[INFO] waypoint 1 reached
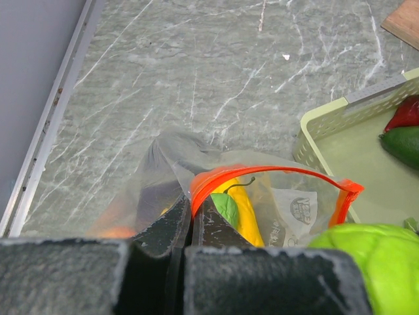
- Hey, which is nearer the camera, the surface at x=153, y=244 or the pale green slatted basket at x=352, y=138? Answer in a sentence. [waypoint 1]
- The surface at x=153, y=244 is closer to the camera.
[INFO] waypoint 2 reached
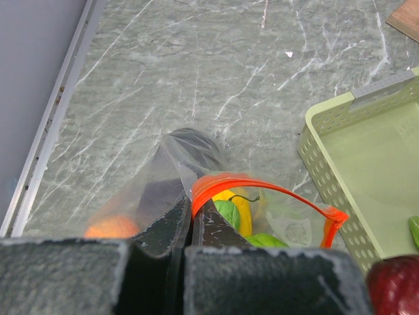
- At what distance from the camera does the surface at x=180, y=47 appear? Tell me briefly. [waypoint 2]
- Looks like 17.8 inches.
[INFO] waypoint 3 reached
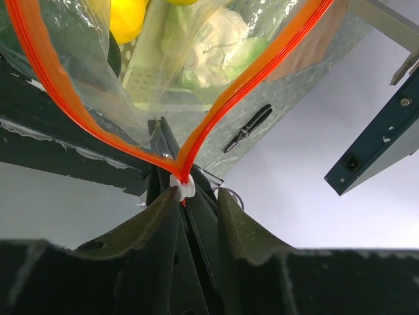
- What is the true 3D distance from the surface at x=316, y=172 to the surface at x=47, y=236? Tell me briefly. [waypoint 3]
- Close to 27.7 inches.
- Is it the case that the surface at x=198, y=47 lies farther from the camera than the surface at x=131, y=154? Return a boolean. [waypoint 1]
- true
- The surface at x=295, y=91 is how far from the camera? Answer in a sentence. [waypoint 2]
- The camera is 16.4 inches from the surface at x=295, y=91.
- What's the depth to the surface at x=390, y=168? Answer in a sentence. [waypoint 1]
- It's about 14.7 inches away.
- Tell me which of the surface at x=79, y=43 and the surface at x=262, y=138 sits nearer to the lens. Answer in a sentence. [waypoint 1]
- That would be the surface at x=262, y=138.
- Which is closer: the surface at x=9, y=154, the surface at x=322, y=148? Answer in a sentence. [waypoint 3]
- The surface at x=9, y=154 sits closer.
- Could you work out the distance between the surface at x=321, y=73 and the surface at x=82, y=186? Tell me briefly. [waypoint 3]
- roughly 29.0 inches
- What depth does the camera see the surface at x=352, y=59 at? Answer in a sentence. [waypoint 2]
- It's 17.0 inches away.
